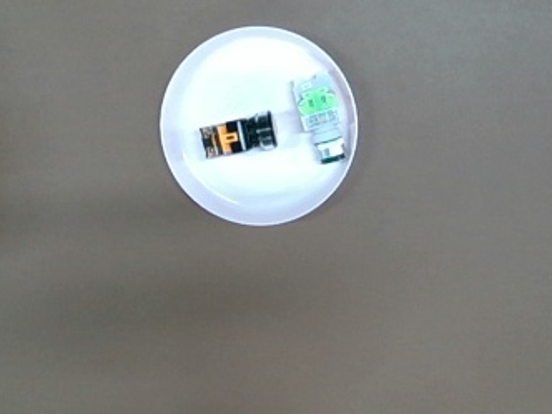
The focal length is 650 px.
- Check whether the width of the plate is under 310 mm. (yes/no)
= Yes.
